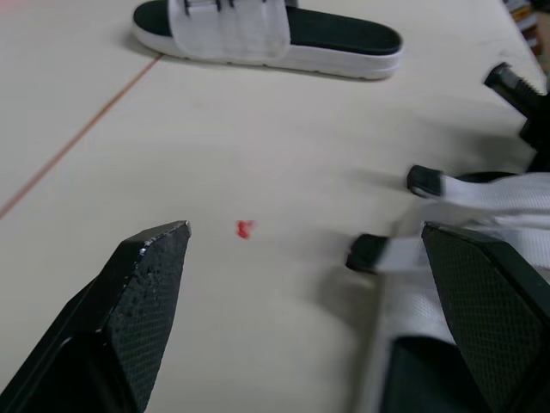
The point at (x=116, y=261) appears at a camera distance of 2.7 inches.
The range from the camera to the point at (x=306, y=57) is 12.1 inches.
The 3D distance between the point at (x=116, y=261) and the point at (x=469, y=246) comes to 3.1 inches.
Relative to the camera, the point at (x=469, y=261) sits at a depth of 3.1 inches.
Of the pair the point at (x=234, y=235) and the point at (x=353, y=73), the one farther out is the point at (x=353, y=73).
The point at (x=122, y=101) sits 11.2 inches from the camera.
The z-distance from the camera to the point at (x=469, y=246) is 3.1 inches.
